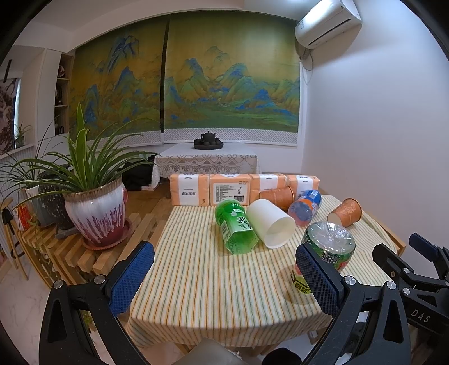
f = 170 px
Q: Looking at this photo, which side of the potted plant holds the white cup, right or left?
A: Right.
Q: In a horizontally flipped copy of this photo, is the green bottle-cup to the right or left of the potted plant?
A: Left.
